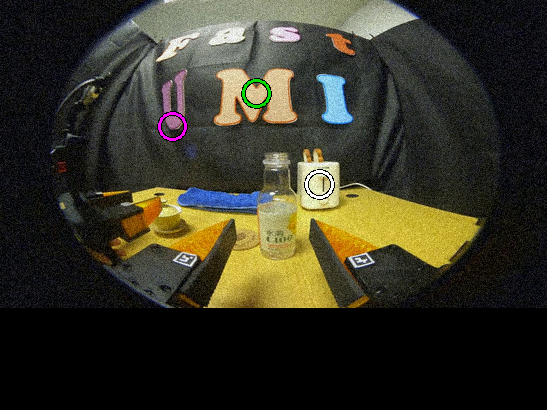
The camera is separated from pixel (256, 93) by 74 centimetres.
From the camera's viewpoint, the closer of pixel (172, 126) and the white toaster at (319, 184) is the white toaster at (319, 184).
